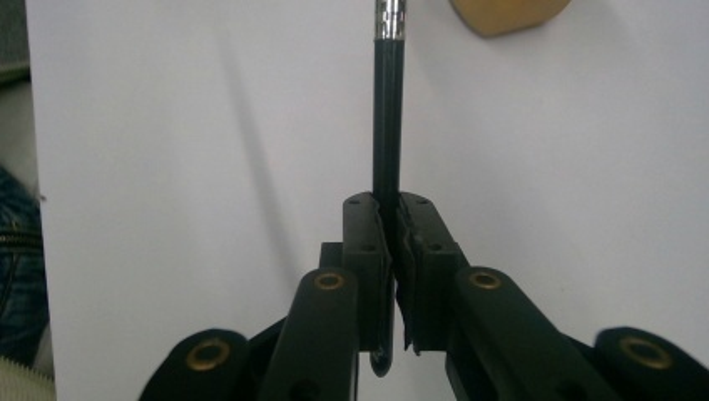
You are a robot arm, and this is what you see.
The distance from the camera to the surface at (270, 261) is 17.5 cm.
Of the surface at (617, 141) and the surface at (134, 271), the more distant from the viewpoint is the surface at (617, 141).
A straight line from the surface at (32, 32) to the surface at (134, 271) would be 15.4 cm long.
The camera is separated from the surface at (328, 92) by 20.2 cm.
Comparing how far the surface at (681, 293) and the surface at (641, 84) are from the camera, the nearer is the surface at (681, 293).
